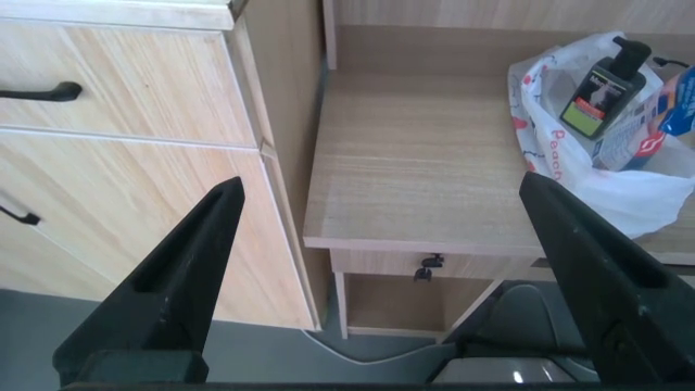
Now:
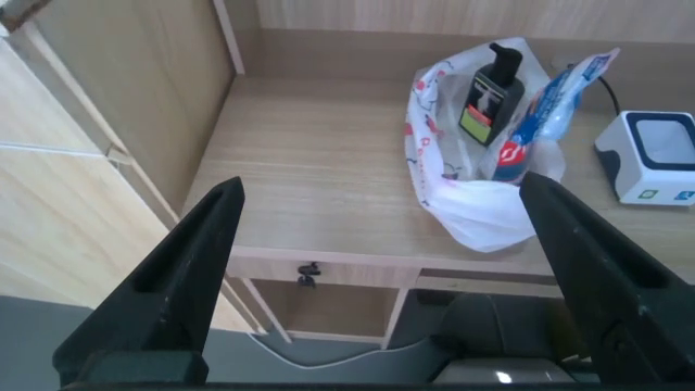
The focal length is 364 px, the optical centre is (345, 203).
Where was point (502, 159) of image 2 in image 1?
[641, 149]
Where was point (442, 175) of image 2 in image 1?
[591, 165]
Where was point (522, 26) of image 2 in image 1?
[603, 21]
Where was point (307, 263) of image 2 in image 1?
[431, 255]
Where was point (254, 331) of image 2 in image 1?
[312, 328]
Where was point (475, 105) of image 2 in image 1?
[586, 99]
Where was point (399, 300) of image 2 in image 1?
[486, 292]
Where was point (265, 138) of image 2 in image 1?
[373, 133]
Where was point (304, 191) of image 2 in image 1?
[424, 185]
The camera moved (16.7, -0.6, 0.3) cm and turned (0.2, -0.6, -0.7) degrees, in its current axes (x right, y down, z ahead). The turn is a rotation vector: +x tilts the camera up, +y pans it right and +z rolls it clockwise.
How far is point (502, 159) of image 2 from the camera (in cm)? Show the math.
Same point in image 1: (641, 149)
Lens distortion: small
With the camera's turn undone = (641, 149) rotated by (-0.2, 0.6, 0.7) degrees = (648, 154)
Disparity in x = 648 − 502 = 146 px
Pixels from centre = 648 − 345 = 303 px
Depth = (focal length × move right − pixels from centre × move ahead) / disparity = (364 × 16.7 − 303 × 0.3) / 146 = (6078.8 − 90.9) / 146 = 5987.9 / 146 = 41.0 cm
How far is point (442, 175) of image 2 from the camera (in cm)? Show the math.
Same point in image 1: (591, 165)
Lens distortion: small
With the camera's turn undone = (591, 165) rotated by (-0.2, 0.6, 0.7) degrees = (597, 169)
Disparity in x = 597 − 442 = 155 px
Pixels from centre = 597 − 345 = 252 px
Depth = (focal length × move right − pixels from centre × move ahead) / disparity = (364 × 16.7 − 252 × 0.3) / 155 = (6078.8 − 75.6) / 155 = 6003.2 / 155 = 38.7 cm
